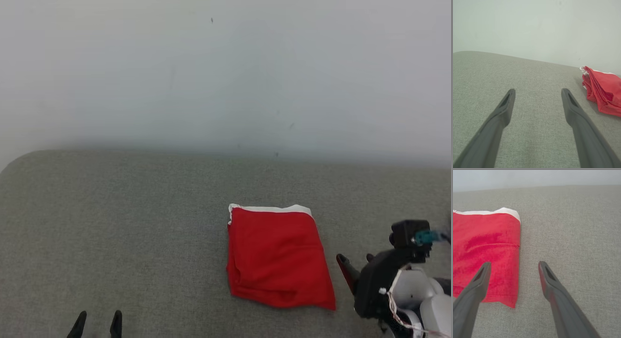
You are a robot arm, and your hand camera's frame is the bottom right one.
the point at (552, 204) observed depth ... 11.9 inches
the point at (582, 252) to the garment near (472, 255) dist ... 7.5 inches
estimated depth of the garment near (472, 255) ... 7.4 inches
sensor-to-point at (572, 174) distance ... 18.5 inches
the point at (559, 260) ↔ the point at (472, 215) distance ... 7.4 inches
the point at (599, 330) / the point at (587, 252) distance ... 4.7 inches
the point at (472, 215) depth estimate ... 8.8 inches
lens-to-point at (582, 252) distance ... 8.8 inches
